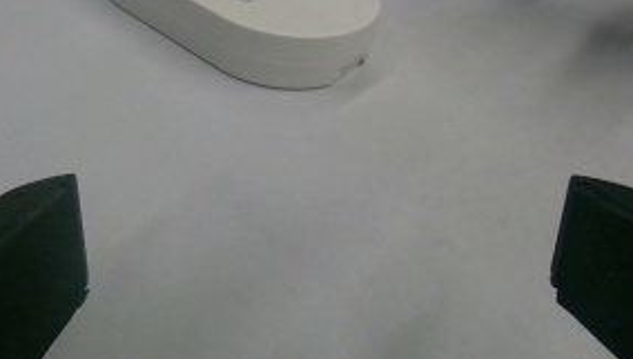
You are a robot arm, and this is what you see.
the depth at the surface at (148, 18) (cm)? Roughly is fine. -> Depth: 25 centimetres.
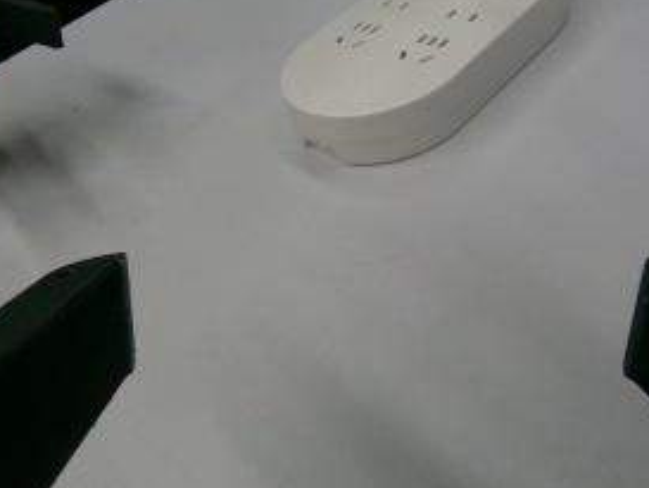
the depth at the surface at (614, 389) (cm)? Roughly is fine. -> Depth: 15 centimetres.
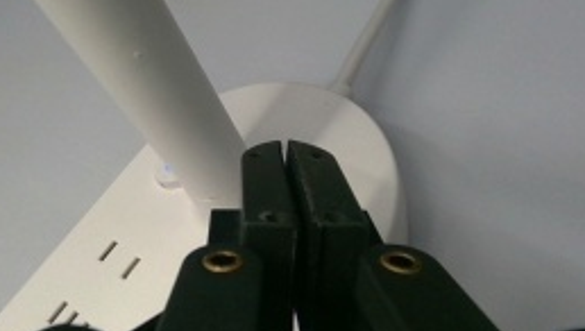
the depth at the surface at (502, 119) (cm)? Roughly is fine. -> Depth: 19 centimetres.
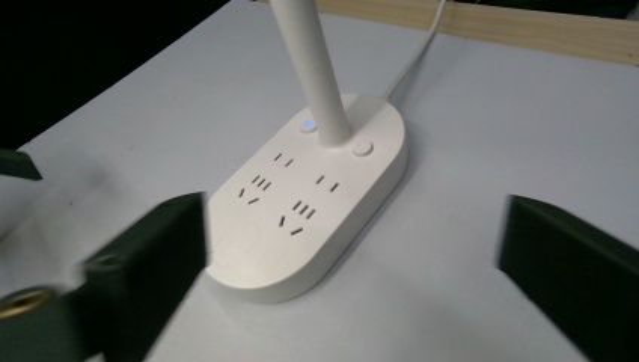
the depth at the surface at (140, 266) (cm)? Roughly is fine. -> Depth: 6 centimetres.
